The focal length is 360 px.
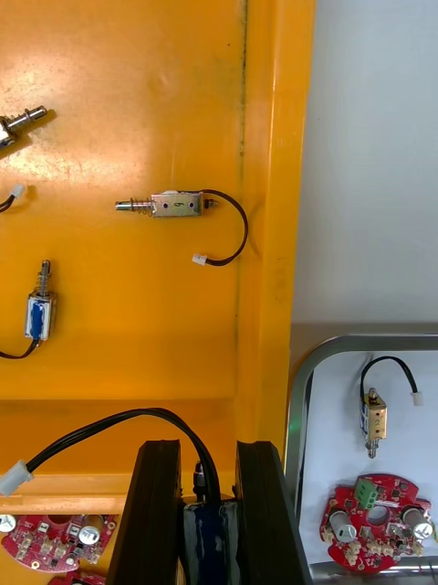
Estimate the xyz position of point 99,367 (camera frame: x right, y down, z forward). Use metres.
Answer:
(-0.080, 0.061, 0.258)

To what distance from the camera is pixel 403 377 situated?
0.27 metres

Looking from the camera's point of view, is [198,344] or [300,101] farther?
[198,344]

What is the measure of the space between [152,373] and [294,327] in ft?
0.35

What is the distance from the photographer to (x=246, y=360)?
222 millimetres

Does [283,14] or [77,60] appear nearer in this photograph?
[283,14]

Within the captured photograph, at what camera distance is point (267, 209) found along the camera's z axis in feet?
0.54

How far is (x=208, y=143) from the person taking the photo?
21.8cm

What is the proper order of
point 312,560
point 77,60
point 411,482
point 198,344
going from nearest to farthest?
point 77,60, point 198,344, point 411,482, point 312,560

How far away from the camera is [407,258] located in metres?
0.24

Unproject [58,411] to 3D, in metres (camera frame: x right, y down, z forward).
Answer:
(-0.109, 0.092, 0.256)

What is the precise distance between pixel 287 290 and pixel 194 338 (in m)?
0.10

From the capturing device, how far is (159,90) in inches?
8.25

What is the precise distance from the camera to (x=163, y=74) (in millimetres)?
207

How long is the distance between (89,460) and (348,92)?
271 millimetres

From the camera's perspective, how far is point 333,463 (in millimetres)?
286

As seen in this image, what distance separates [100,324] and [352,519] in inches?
10.20
